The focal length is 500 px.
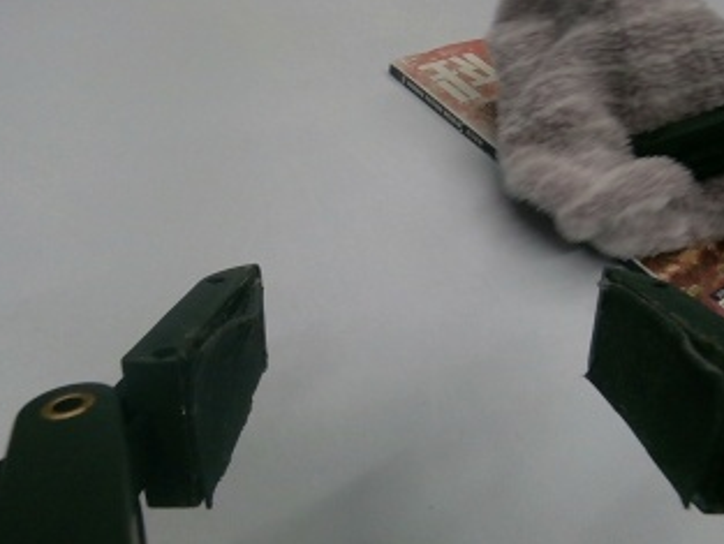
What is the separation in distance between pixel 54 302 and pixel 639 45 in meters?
0.216

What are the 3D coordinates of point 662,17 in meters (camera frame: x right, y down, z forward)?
(0.105, -0.089, 0.170)

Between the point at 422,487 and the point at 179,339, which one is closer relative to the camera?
the point at 179,339

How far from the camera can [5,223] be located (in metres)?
0.184

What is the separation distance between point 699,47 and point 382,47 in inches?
7.06

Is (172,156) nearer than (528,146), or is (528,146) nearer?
(528,146)

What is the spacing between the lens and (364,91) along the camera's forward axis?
0.265 meters

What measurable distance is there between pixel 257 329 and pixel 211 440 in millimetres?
24

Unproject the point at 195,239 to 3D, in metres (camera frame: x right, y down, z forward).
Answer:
(-0.060, -0.012, 0.185)

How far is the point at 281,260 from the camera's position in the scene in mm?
180

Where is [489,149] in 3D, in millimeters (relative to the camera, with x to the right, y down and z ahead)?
(58, -56, 227)

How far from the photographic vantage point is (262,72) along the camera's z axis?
0.889 feet

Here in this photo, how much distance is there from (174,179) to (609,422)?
0.593ft

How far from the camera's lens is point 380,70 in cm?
28.2

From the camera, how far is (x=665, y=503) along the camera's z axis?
13.1 centimetres

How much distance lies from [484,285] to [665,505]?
0.274 feet

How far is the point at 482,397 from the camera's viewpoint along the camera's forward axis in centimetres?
14.9

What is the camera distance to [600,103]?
182 mm

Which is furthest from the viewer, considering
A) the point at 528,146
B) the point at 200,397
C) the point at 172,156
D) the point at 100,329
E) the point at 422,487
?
the point at 172,156

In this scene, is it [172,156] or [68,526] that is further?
[172,156]

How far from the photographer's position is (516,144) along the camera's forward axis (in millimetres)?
190

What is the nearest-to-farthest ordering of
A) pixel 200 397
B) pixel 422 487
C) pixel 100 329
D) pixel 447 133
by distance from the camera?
pixel 200 397
pixel 422 487
pixel 100 329
pixel 447 133
